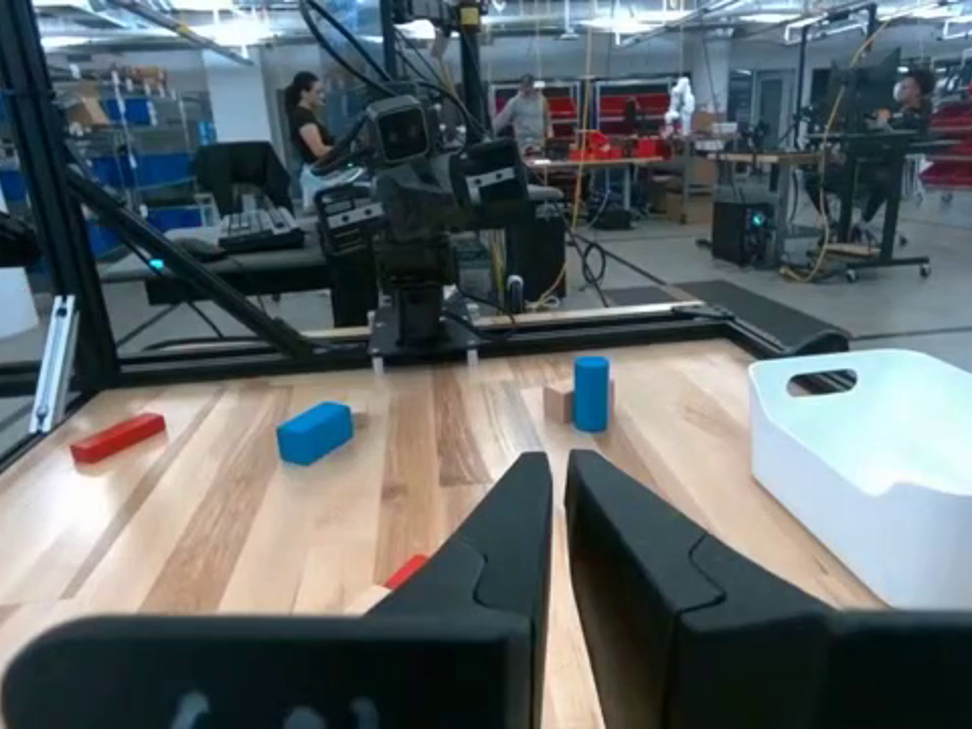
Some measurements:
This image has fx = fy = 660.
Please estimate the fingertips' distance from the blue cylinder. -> Approximately 44.9 centimeters.
